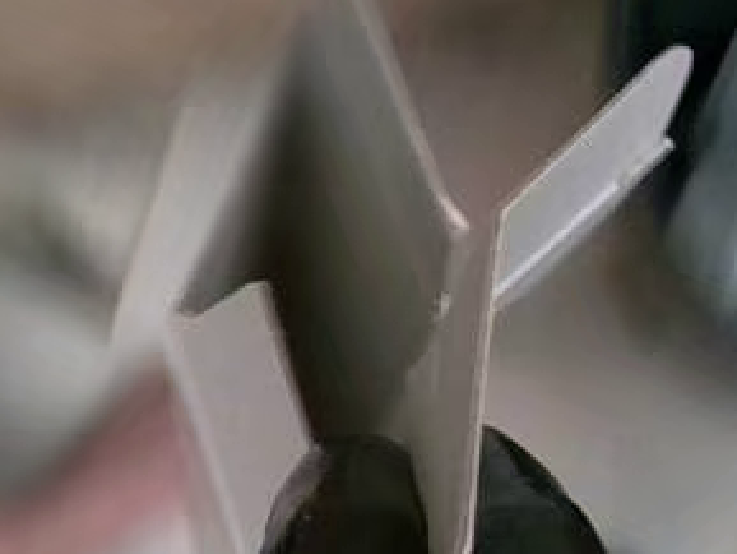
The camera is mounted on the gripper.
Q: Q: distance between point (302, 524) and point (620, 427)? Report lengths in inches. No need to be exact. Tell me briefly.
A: Roughly 23 in.
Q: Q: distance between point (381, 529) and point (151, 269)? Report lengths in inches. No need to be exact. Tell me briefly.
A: Roughly 26 in.
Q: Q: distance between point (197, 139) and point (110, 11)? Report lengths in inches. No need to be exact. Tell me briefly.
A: Roughly 7 in.
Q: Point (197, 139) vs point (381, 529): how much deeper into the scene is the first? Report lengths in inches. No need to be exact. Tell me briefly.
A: Roughly 25 in farther from the camera.
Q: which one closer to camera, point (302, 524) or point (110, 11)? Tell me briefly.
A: point (302, 524)
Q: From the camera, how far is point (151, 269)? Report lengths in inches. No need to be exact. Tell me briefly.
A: Estimated at 28 in.
